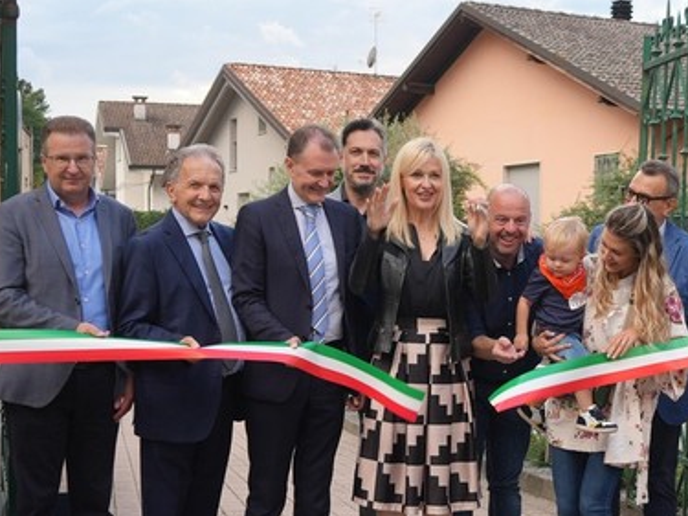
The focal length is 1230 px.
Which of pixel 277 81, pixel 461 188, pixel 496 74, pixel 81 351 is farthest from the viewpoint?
pixel 277 81

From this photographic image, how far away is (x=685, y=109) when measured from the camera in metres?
6.73

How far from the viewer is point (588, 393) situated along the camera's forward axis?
5.07 m

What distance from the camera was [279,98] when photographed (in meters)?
32.4

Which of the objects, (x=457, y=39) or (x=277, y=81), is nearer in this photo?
(x=457, y=39)

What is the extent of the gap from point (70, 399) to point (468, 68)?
18967 mm

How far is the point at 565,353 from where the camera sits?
513 cm

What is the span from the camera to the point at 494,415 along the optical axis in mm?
5372

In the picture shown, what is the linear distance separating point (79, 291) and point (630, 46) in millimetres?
17616

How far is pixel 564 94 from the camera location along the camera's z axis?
1972cm

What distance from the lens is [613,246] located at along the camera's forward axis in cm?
503

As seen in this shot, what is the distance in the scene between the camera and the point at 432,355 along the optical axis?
5.03 metres

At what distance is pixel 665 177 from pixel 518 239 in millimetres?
752

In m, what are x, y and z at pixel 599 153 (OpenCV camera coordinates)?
(3.88, -1.59, 18.57)

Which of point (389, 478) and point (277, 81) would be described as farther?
point (277, 81)

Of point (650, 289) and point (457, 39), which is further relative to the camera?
point (457, 39)

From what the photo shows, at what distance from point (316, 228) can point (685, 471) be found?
9.37 feet

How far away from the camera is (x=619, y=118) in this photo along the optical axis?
18.2 metres

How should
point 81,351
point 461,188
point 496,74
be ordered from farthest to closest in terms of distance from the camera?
1. point 496,74
2. point 461,188
3. point 81,351

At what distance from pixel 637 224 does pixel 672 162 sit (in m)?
2.08

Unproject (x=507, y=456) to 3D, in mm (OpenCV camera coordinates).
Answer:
(721, 875, 5351)

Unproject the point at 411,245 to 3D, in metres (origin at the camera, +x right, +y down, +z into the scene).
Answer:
(0.28, -0.05, 5.05)

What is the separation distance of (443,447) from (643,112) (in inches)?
120
